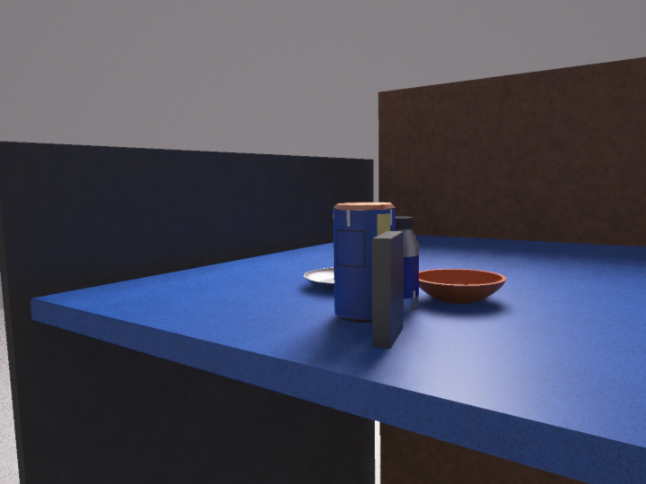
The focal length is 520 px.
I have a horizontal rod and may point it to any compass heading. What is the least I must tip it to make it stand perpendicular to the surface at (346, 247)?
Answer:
0 degrees.
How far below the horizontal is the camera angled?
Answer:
7 degrees.
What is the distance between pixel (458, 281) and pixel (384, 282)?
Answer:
26.1 cm.
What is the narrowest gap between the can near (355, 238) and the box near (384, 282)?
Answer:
1.9 cm.
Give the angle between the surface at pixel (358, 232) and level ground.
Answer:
90 degrees.
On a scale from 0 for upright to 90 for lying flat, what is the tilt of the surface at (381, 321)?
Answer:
0 degrees.
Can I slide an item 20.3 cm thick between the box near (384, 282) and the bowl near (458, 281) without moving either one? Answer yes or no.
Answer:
No.
